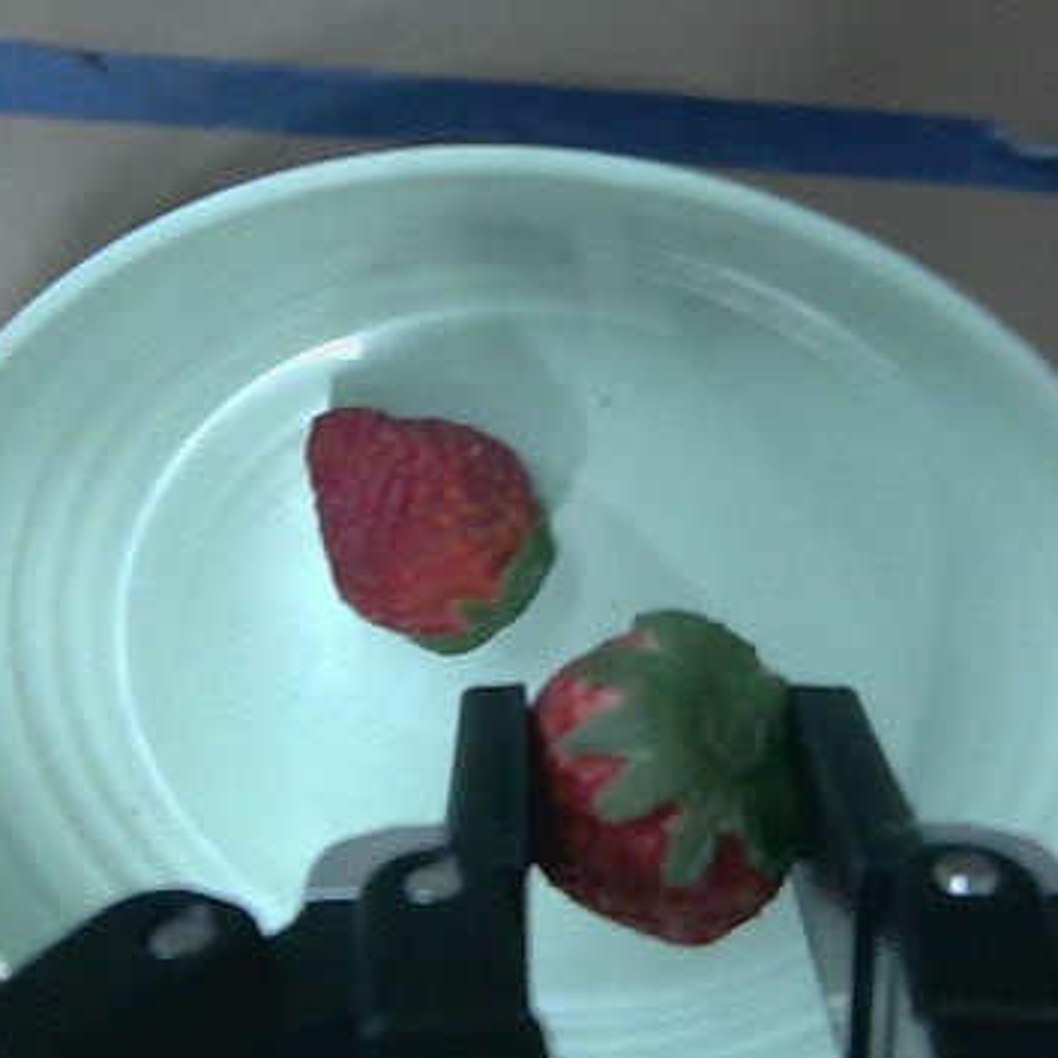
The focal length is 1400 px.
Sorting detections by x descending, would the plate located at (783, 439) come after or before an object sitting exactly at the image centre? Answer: before
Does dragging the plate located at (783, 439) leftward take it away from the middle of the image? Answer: no
